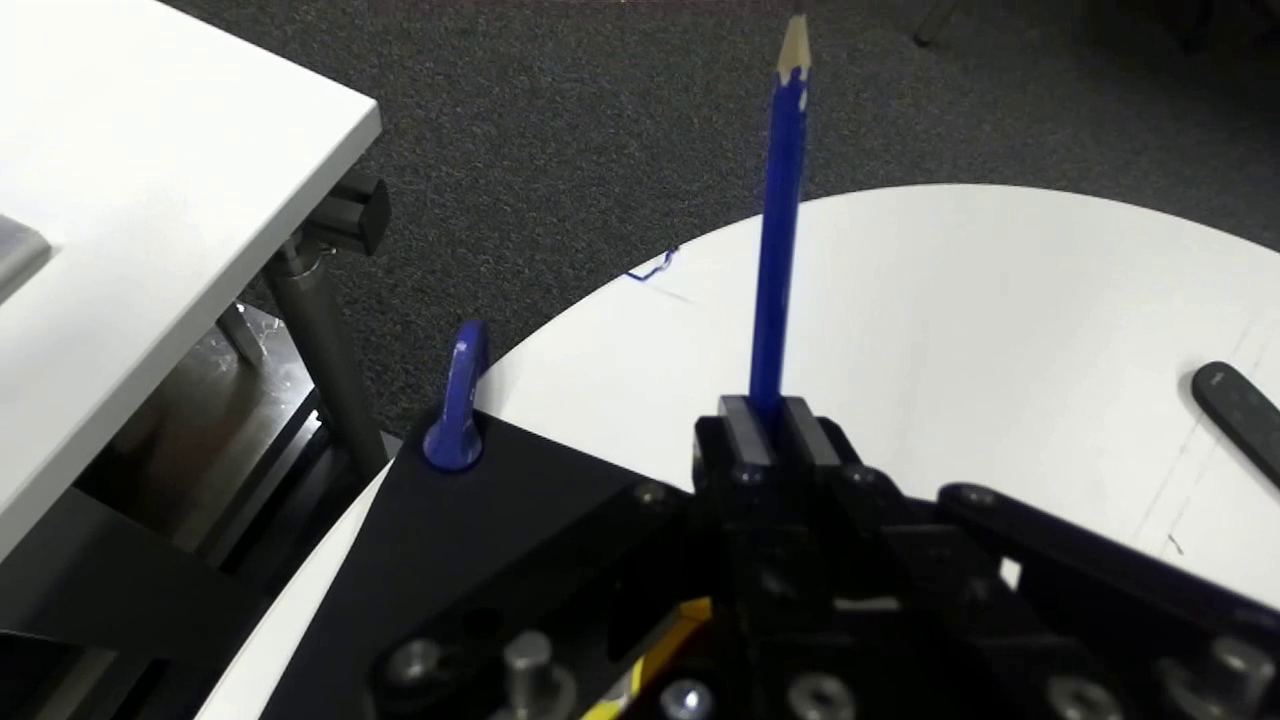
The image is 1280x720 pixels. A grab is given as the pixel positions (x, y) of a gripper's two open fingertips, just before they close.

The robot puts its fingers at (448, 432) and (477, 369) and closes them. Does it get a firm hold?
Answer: No

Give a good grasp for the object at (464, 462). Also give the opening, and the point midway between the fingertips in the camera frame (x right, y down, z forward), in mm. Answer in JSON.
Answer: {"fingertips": [[426, 390], [499, 409]], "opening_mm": 39, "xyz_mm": [-89, 22, 365]}

